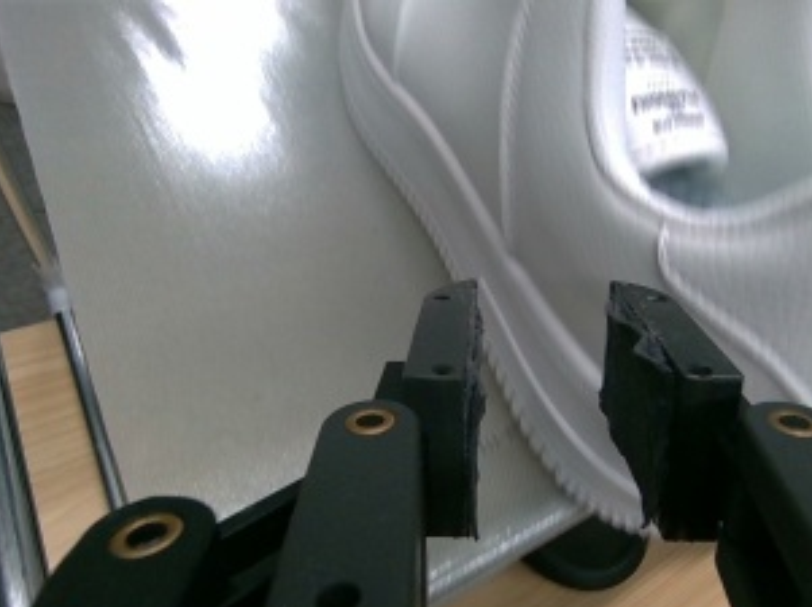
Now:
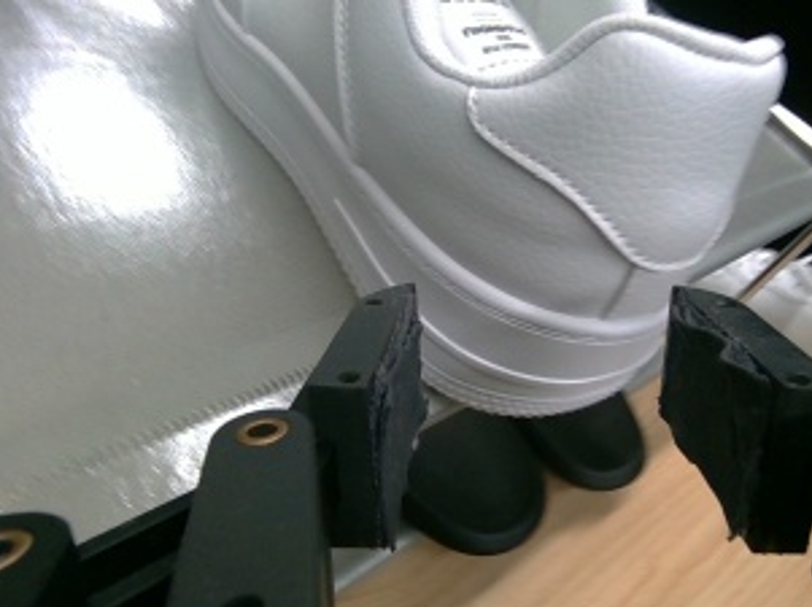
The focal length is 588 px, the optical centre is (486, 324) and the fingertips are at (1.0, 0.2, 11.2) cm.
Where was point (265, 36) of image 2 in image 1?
[418, 92]
